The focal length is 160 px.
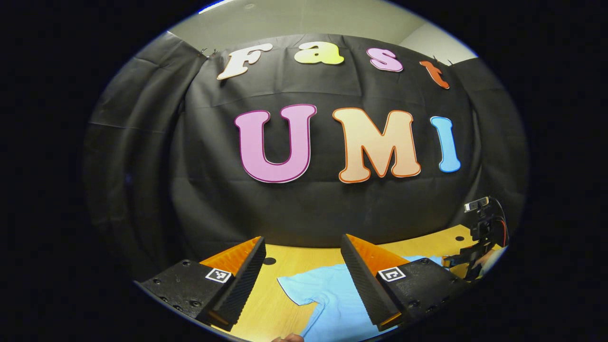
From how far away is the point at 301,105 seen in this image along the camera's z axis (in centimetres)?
49.3

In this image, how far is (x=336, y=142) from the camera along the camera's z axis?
1.645 ft

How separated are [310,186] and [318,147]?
6.18 inches

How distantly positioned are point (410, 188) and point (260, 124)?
632mm

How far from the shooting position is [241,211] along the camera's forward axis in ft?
1.832

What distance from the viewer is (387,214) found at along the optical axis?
1.605ft

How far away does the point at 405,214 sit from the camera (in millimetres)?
477

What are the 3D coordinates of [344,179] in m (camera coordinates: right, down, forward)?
(0.134, 0.023, 0.499)

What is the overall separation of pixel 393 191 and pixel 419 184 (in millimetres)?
124

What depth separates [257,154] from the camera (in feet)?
1.739

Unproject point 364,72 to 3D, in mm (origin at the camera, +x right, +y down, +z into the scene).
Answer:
(281, -540, 522)

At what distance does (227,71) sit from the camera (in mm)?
592

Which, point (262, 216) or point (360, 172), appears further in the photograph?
point (262, 216)

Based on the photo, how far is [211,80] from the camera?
581 mm

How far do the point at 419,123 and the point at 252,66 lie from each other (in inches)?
33.67

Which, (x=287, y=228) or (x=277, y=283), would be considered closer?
(x=277, y=283)

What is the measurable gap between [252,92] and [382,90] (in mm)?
568

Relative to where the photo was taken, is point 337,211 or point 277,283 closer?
point 277,283

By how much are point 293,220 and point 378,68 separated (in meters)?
0.899

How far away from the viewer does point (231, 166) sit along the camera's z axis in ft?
1.795

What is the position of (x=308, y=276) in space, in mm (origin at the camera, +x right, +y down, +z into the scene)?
(11, 355, 362)
